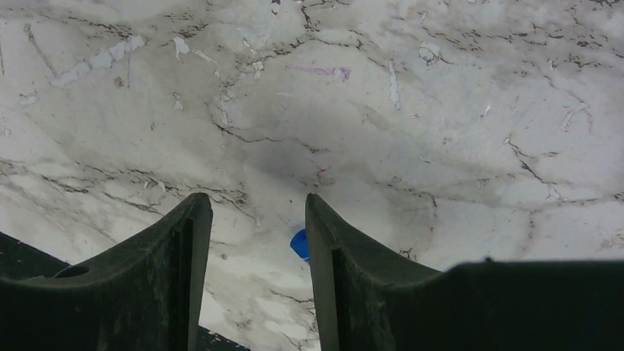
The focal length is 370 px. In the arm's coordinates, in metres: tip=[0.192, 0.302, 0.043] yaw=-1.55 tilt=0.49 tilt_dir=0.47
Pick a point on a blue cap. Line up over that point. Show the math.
Blue cap: at (295, 241)
Spot straight below the gripper: (273, 168)
Error right in the image ≈ 0.011 m
Error up in the image ≈ -0.042 m
Image right, in the arm's axes = (cos(yaw), sin(yaw)) = (cos(-1.55), sin(-1.55)) = (0.021, -1.000)
Image up, in the arm's axes = (-sin(yaw), cos(yaw)) = (1.000, 0.021)
Move = error right * image right + error up * image up = 0.011 * (0.021, -1.000) + (-0.042) * (1.000, 0.021) = (-0.042, -0.012) m
New position = tip + move = (0.192, 0.302) + (-0.042, -0.012) = (0.150, 0.290) m
Length of the move = sqrt((-0.042)^2 + (-0.012)^2) = 0.044 m
Already lined up (within 0.02 m)? 0.044 >= 0.02, so no
